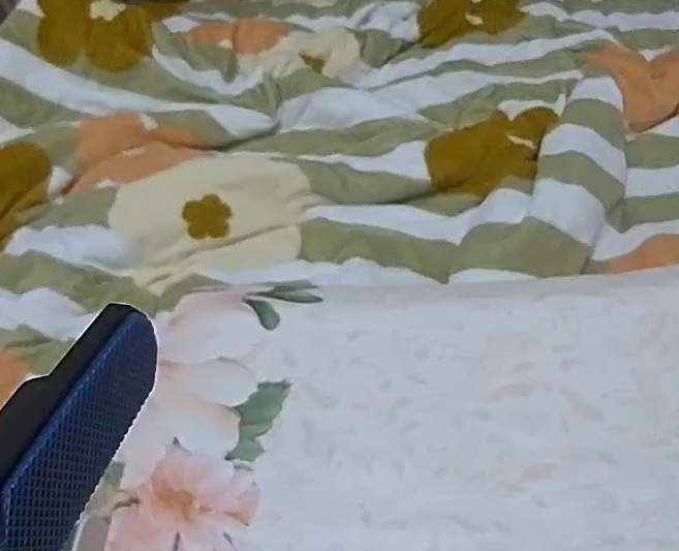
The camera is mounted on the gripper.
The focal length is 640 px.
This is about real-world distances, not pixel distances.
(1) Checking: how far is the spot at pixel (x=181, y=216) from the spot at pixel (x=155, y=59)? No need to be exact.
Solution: roughly 36 centimetres
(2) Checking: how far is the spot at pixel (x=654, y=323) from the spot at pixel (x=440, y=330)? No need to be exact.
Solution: roughly 16 centimetres
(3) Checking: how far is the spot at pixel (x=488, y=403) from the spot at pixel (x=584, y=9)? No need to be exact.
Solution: roughly 104 centimetres
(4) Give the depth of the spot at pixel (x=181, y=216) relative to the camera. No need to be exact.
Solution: roughly 81 centimetres
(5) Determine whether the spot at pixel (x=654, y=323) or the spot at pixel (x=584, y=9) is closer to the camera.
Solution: the spot at pixel (x=654, y=323)
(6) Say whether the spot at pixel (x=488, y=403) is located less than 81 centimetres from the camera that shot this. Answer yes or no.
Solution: yes
